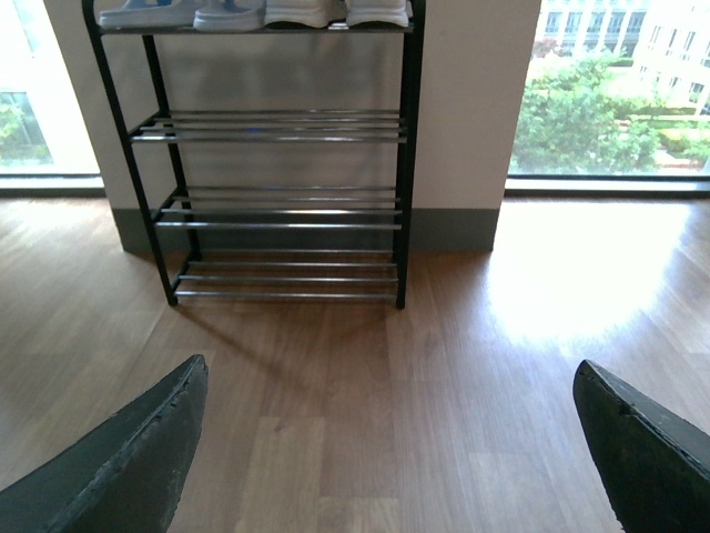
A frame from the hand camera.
Input: the spot at pixel (x=260, y=448) further from lens than the spot at pixel (x=191, y=365)
Return a boolean.
Output: True
Input: I want to know how far the spot at pixel (x=292, y=438) is from the camera. Measure in centimetres. Digits only.
Output: 67.7
Input: Which is the more faraway one, the spot at pixel (x=183, y=271) or the spot at pixel (x=425, y=335)?
Output: spot at pixel (x=183, y=271)
Input: What distance is the spot at pixel (x=555, y=166) from the camera at (centimetres)? Digits only.
Output: 140.1
Input: Camera distance of the spot at pixel (x=175, y=83) (centimetres)? Digits only.
Output: 93.1
